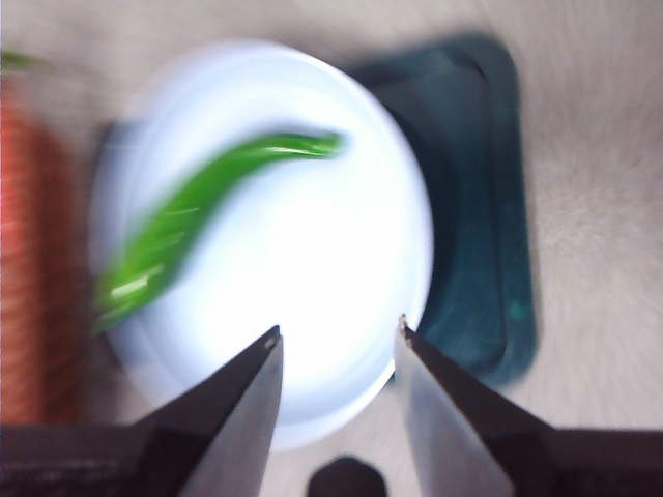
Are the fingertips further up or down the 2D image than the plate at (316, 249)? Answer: Down.
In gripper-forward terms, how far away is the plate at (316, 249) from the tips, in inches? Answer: 4in.
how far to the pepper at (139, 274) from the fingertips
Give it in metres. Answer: 0.17m.
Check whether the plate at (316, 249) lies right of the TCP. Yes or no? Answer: No.
